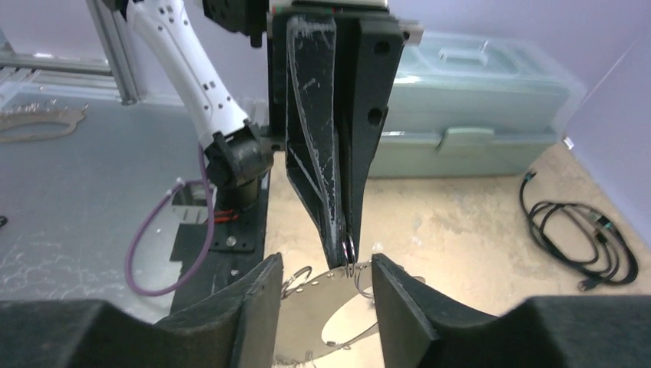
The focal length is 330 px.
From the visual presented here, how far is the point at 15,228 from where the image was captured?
1.543ft

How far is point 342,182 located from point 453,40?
22.09 inches

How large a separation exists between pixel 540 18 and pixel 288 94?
0.705 meters

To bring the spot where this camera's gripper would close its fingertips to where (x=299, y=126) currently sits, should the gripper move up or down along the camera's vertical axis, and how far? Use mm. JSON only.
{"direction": "up", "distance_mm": 62}

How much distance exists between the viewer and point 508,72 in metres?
0.555

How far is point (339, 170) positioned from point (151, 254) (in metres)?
0.411

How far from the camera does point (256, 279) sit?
100 mm

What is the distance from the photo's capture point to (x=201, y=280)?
0.458m

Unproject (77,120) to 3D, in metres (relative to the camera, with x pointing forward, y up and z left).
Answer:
(0.630, 0.130, 0.485)

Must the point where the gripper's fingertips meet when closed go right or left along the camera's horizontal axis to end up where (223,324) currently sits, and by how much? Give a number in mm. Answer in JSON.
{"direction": "left", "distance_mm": 16}

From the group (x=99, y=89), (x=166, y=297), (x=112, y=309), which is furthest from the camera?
(x=99, y=89)

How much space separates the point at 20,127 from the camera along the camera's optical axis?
1.962ft

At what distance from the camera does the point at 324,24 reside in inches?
5.82

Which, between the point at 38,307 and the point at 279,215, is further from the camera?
the point at 279,215

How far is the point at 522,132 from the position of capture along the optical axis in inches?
23.81

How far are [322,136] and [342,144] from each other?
0.013 m

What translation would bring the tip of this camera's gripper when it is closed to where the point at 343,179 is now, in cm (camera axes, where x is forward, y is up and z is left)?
(2.6, 3.1, -0.8)

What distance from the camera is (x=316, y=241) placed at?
1.750 feet

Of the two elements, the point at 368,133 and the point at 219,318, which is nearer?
the point at 219,318

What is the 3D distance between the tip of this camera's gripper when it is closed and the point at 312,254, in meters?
0.377

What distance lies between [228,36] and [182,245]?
0.412m

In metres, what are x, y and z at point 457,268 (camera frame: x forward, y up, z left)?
(0.533, -0.129, -0.202)

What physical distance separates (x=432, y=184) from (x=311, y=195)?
50.8 centimetres

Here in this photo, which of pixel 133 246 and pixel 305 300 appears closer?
pixel 305 300

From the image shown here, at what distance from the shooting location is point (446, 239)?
22.43 inches

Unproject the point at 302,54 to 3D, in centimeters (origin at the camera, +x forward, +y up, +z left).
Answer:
(15.1, 6.1, 1.3)

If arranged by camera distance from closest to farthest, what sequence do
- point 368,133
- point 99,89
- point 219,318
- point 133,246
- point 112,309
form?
point 112,309
point 219,318
point 368,133
point 133,246
point 99,89
